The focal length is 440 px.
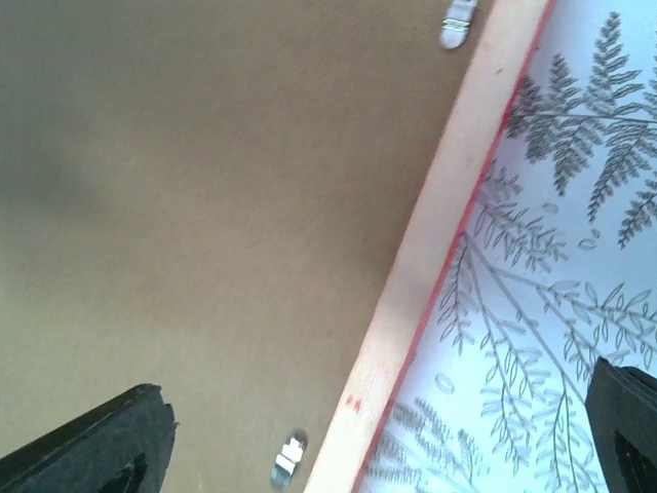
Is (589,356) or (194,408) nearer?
(589,356)

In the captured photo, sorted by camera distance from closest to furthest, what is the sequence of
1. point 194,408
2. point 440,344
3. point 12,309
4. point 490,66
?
point 490,66
point 440,344
point 194,408
point 12,309

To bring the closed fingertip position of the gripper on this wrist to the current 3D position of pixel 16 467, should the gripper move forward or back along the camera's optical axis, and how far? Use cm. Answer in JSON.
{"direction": "back", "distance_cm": 3.0}

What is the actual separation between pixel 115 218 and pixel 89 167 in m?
0.027

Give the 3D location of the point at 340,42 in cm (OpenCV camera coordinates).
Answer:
(0.5, -7.4, 15.9)

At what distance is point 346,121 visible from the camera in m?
0.158

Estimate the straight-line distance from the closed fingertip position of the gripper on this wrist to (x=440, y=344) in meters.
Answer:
0.068

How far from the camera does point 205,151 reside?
0.586 feet

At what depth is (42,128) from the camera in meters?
0.212

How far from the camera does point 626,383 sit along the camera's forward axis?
8.0 cm

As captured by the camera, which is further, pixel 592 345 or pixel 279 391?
pixel 279 391

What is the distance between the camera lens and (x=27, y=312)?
21.3cm

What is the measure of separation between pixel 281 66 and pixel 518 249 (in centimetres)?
10.9

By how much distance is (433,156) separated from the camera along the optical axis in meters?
0.147

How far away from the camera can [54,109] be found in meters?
0.210

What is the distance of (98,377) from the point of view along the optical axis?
19.7 centimetres

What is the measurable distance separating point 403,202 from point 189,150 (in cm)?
9.0

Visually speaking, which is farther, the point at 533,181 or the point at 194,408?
the point at 194,408

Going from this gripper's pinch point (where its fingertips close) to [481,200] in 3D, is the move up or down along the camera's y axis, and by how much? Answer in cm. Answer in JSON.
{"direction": "up", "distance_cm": 5.1}

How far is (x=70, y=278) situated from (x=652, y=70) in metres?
0.240

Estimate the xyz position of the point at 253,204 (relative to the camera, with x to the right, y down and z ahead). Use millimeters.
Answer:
(-28, -16, 171)

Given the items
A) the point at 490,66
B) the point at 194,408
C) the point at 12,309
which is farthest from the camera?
the point at 12,309

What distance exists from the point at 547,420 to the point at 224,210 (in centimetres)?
14.0

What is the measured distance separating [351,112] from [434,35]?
3.8 centimetres

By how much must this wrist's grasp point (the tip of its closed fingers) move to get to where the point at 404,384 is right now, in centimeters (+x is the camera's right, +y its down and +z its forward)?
(1.8, 1.6, 6.6)

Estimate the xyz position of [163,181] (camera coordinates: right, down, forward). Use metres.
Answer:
(-0.066, -0.026, 0.186)

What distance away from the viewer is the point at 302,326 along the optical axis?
163 mm
